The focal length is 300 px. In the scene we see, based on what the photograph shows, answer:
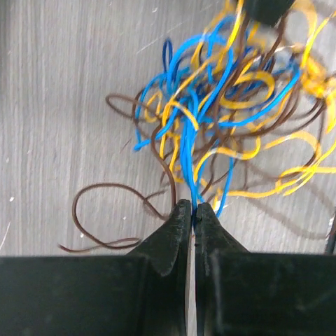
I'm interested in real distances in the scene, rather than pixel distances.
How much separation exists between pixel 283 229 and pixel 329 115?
0.102 metres

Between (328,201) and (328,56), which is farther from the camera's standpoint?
(328,201)

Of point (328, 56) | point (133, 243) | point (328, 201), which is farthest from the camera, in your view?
point (133, 243)

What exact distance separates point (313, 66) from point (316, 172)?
8.5 centimetres

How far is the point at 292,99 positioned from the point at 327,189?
0.269ft

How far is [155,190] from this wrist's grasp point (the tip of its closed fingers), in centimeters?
12.0

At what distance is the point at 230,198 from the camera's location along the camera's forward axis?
257 mm

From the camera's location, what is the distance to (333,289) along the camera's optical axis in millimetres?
31

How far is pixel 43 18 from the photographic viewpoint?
0.835 ft

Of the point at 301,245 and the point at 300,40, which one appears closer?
the point at 300,40

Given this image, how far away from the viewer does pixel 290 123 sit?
0.236 metres

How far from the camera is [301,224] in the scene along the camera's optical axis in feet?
0.821

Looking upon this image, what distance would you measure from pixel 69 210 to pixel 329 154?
232 mm

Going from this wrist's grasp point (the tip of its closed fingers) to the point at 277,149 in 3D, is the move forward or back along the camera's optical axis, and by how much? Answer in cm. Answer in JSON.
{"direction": "forward", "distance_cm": 9.3}

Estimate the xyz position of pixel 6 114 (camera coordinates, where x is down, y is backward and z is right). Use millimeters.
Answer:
(-47, -277, -141)

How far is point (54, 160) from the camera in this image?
0.278 m

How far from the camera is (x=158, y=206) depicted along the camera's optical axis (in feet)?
0.884

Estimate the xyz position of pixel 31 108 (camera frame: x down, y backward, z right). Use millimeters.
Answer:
(-52, -272, -117)

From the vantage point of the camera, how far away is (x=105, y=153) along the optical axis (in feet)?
0.881

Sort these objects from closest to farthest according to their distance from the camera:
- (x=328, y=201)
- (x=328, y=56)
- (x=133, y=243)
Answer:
(x=328, y=56)
(x=328, y=201)
(x=133, y=243)

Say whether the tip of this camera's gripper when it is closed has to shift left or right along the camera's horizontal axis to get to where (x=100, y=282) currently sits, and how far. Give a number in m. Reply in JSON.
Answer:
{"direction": "left", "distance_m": 0.019}

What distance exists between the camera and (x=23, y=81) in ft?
0.881

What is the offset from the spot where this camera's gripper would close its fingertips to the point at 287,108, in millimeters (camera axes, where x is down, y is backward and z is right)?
(-67, -85, 84)

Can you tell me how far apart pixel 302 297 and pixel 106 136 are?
0.812 feet

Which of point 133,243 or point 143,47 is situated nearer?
point 143,47

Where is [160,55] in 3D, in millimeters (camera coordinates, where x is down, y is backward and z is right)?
(-90, -244, -6)
